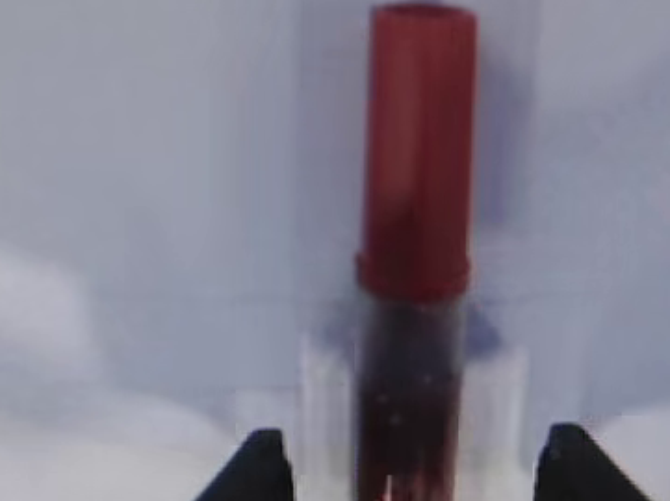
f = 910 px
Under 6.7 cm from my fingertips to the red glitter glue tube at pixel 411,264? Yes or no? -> Yes.
